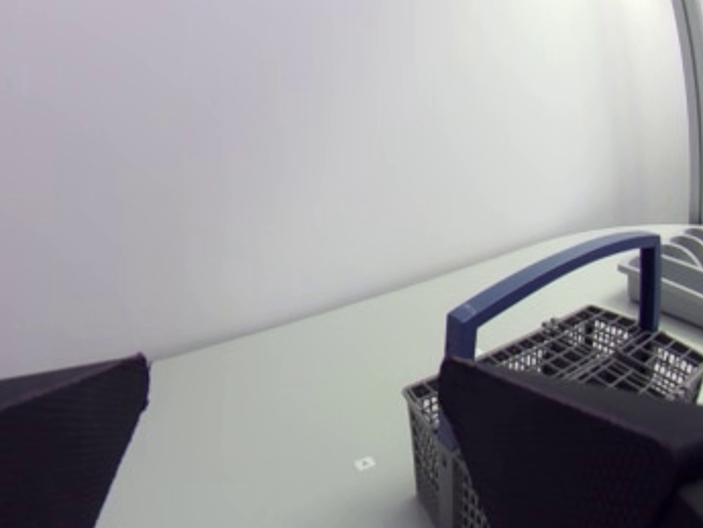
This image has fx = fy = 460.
Length of the straight line joining the surface at (286, 312) and the basket at (571, 357)? I need it in centimeters. A rough figure will do. Don't use digits. Fifty-three centimetres.
I want to know how far the surface at (119, 233) is from the surface at (545, 143). I need it in centimeters. A rough figure will do. Don't use digits. Eighty-five centimetres.
Tell me how far into the scene the surface at (53, 469) sits, measured from the camera. I need it in centimeters. A rough figure will do. Don't use digits. Six centimetres.
Is the basket at (571, 357) more distant from the camera than 20 centimetres? (Y/N) Y.
From this vantage point, how far off is the surface at (565, 376)? I need it in centimeters. A rough figure will do. Don't use digits. Thirty-one centimetres.
Say the depth of the surface at (221, 359). I need it in centimeters. A rough figure will do. Don't use digits. Sixty-eight centimetres.
Range to the surface at (286, 312)? I need it in centimeters. A rough figure will do. Don't use digits. Seventy-eight centimetres.
